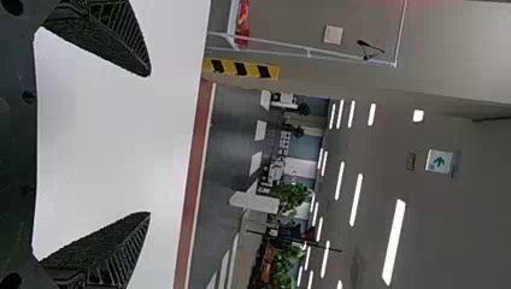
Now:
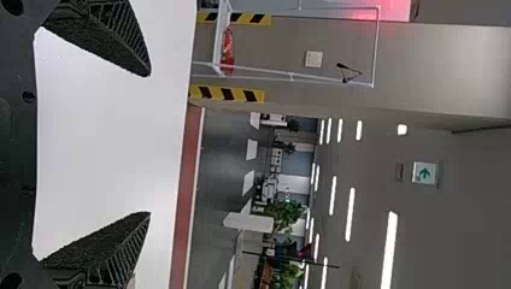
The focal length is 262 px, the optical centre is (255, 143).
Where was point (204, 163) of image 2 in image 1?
[213, 140]
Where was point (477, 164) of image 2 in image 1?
[498, 155]
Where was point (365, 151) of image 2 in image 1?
[377, 137]
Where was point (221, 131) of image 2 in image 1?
[231, 110]
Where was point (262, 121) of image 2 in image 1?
[272, 102]
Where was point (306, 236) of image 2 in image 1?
[310, 219]
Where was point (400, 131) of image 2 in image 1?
[416, 118]
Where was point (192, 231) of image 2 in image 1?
[198, 208]
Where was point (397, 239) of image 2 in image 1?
[403, 226]
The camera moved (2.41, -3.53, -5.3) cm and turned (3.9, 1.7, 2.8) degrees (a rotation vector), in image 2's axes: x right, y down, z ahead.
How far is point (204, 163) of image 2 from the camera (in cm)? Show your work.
Same point in image 1: (213, 140)
Lens distortion: small
With the camera's turn undone = (213, 140) rotated by (-3.9, -1.7, -2.8) degrees = (205, 160)
Parallax in y = 160 - 163 = -3 px, too small to triangulate
Depth ≈ 349.7 cm
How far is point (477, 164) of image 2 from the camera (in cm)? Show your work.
Same point in image 1: (498, 155)
Lens distortion: small
With the camera's turn undone = (498, 155) rotated by (-3.9, -1.7, -2.8) degrees = (486, 161)
Parallax in x = 486 - 477 = 9 px, too small to triangulate
Depth ≈ 224.5 cm
